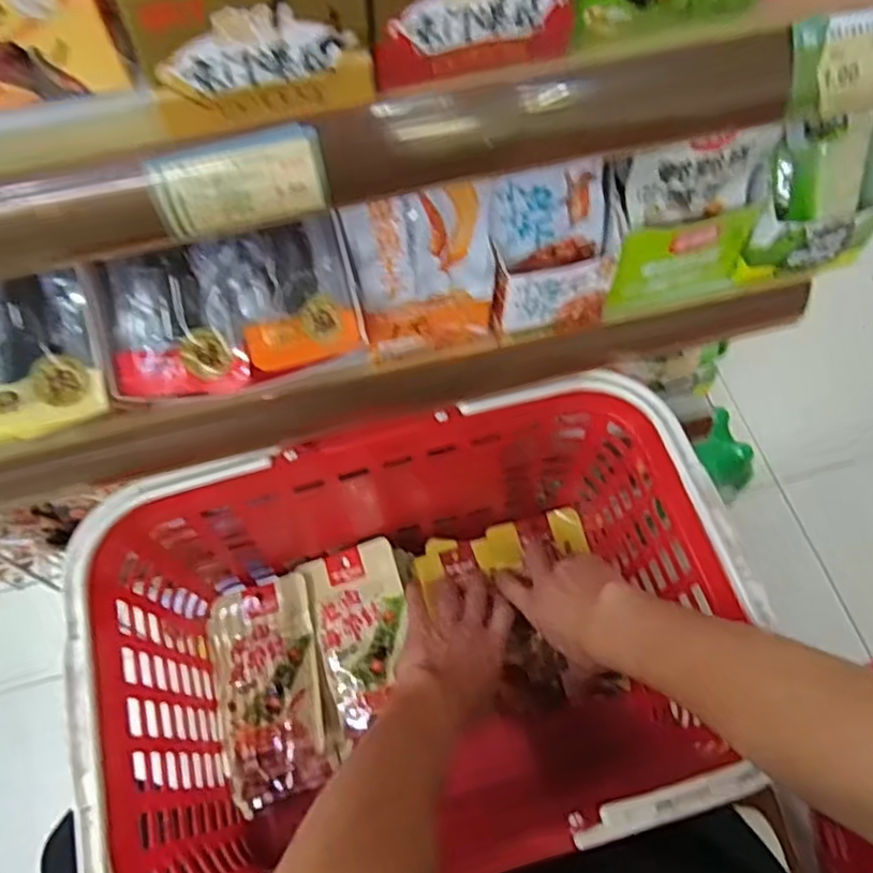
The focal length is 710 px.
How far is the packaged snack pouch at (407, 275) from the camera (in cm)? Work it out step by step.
Endpoints: (413, 191), (445, 346)
True size ≈ 9.3 cm
Apparent size = √((445 − 413)² + (346 − 191)²) = 158 px
Distance from the camera = focal length × true size ÷ apparent size = 710 × 9.3 ÷ 158 = 41.8 cm
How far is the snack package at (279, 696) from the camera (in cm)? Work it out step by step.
Endpoints: (252, 585), (287, 798)
True size ≈ 18.7 cm
Apparent size = √((287 − 252)² + (798 − 585)²) = 216 px
Distance from the camera = focal length × true size ÷ apparent size = 710 × 18.7 ÷ 216 = 61.5 cm
